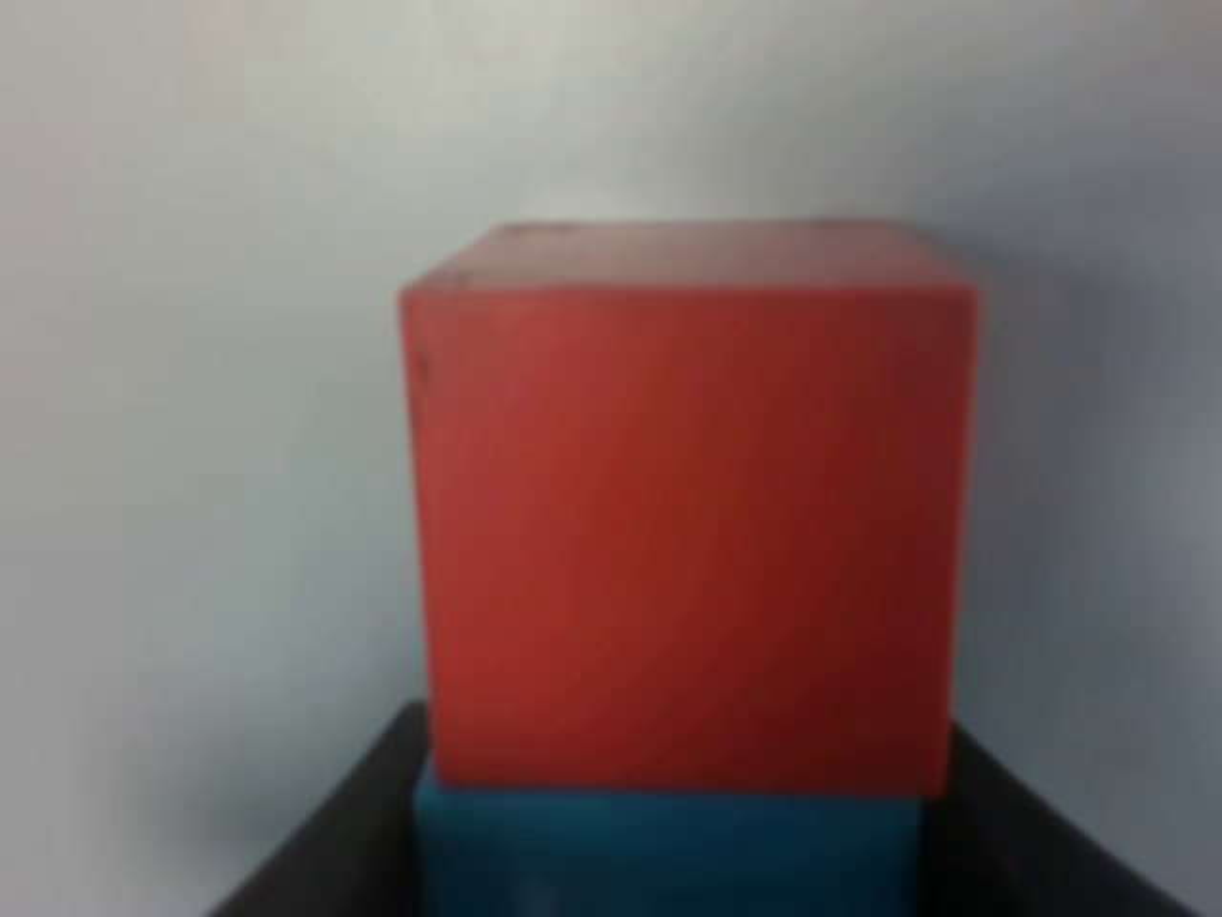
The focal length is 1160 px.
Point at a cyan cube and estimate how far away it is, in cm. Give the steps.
Pixel: (669, 853)
Edges: (417, 840), (919, 840)
Size in pixels = 919 - 417 = 502 px
True size ≈ 4.7 cm
Distance = focal length * true size / size in pixels = 1160 * 4.7 / 502 = 10.9 cm
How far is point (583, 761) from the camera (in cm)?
10.7
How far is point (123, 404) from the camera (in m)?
0.131
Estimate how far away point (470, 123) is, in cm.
12.3
